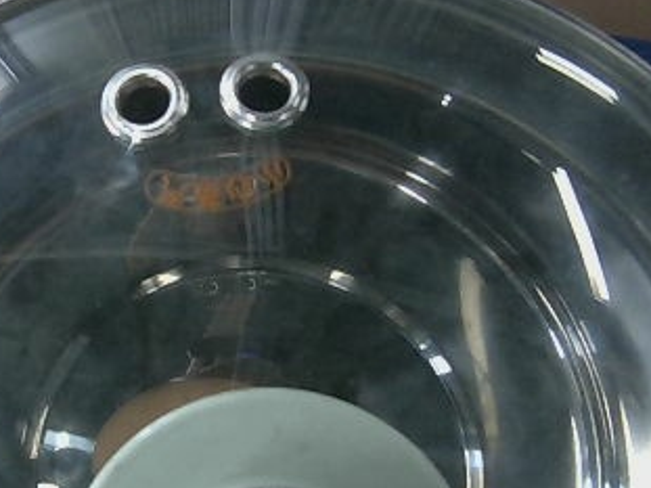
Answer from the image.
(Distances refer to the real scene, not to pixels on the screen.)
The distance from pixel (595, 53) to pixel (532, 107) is 16 mm.
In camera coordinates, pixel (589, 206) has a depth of 212 mm.
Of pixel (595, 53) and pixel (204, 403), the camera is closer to pixel (204, 403).
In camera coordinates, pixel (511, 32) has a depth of 197 mm.
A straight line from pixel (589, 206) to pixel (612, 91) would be 26 mm long.
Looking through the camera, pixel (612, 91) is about 198 mm away.
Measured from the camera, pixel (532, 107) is 206 mm away.
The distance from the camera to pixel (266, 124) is 215 mm.
